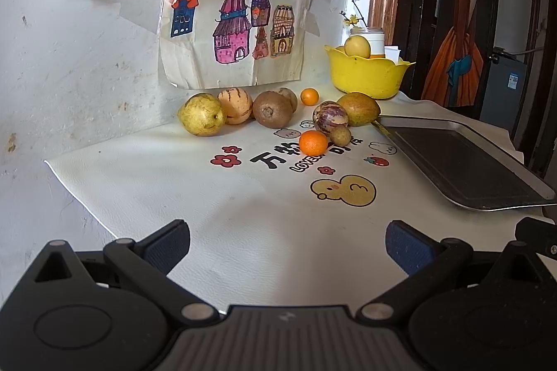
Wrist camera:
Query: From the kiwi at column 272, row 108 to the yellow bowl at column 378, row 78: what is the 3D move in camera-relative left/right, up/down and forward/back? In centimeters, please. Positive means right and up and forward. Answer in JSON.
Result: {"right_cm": 21.5, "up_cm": 9.9, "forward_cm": 23.1}
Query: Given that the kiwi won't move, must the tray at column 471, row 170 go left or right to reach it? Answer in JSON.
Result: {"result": "left"}
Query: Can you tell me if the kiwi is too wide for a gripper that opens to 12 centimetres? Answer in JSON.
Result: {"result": false}
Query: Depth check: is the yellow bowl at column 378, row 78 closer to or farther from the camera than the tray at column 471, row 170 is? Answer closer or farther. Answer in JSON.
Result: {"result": "farther"}
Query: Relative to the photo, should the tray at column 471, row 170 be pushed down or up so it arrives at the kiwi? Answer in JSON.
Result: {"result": "up"}
